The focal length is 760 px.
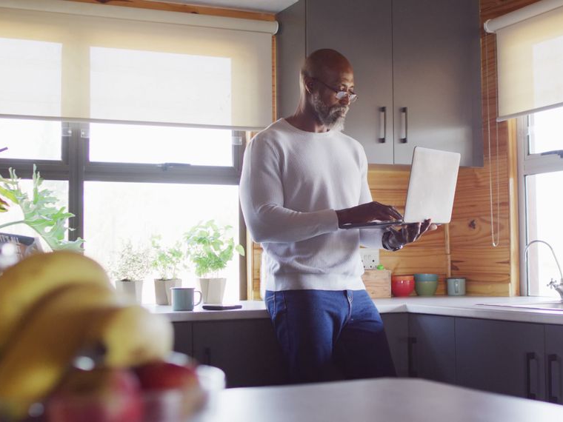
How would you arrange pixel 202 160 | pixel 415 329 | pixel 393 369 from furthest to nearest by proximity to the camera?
pixel 202 160
pixel 415 329
pixel 393 369

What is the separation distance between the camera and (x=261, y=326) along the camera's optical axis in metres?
2.83

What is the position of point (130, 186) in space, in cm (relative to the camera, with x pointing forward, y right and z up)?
(349, -68, 11)

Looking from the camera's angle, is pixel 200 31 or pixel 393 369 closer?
pixel 393 369

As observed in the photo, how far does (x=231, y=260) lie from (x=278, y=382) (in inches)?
34.2

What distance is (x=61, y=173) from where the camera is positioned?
3.39 meters

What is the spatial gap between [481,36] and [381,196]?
0.92 metres

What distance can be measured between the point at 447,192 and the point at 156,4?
1.72m

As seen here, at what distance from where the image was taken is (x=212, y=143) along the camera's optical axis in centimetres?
359

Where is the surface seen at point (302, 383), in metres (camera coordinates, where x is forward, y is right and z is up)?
(2.31, 0.06, -0.52)

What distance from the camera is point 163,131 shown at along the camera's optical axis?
354 centimetres

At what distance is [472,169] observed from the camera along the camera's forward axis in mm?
3693

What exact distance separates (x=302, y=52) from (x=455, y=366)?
4.88 ft

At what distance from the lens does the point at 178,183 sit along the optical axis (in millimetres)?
3538

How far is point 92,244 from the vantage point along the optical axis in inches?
135

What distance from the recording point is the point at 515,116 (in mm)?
3449

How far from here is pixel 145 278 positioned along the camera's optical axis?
11.2 feet

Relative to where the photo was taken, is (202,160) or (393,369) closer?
(393,369)

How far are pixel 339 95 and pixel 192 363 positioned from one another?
6.70 ft

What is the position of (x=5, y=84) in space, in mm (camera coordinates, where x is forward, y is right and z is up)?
(3251, -1157, 533)

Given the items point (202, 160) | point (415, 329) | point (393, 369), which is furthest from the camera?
point (202, 160)

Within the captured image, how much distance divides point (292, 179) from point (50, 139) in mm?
1486

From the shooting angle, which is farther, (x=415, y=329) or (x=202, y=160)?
(x=202, y=160)
